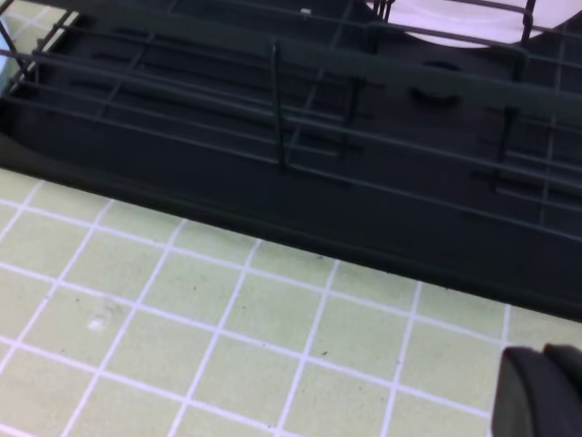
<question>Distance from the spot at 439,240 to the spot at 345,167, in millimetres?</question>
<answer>76</answer>
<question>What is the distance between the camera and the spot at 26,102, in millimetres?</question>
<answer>411</answer>
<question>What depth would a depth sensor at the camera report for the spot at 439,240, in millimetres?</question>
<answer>365</answer>
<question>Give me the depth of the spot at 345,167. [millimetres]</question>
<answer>396</answer>
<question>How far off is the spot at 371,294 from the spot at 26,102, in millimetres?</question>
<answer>257</answer>
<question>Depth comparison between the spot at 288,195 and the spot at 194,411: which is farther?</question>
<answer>spot at 288,195</answer>
